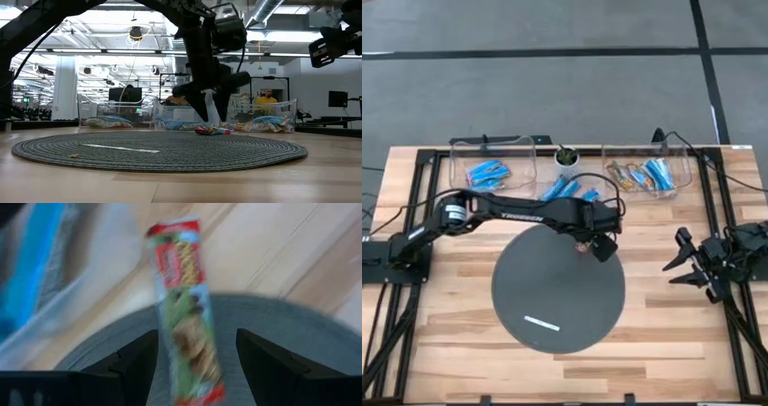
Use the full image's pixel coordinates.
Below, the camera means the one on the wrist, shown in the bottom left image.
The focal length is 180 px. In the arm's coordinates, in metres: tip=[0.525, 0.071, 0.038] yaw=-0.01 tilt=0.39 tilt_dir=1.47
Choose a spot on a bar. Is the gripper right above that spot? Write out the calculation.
Bar: at (186, 310)
Going straight down, the gripper lands at: (196, 334)
Error right in the image ≈ -0.006 m
Error up in the image ≈ 0.017 m
Image right, in the arm's axes = (cos(yaw), sin(yaw)) = (cos(-0.01), sin(-0.01)) = (1.000, -0.010)
Image up, in the arm's axes = (-sin(yaw), cos(yaw)) = (0.010, 1.000)
Move = error right · image right + error up · image up = -0.006 · (1.000, -0.010) + 0.017 · (0.010, 1.000) = (-0.006, 0.017) m
New position = tip + move = (0.525, 0.071) + (-0.006, 0.017) = (0.519, 0.088) m
Length of the move = √((-0.006)² + 0.017²) = 0.018 m
Lined up (within 0.02 m)? 0.018 < 0.02, so yes
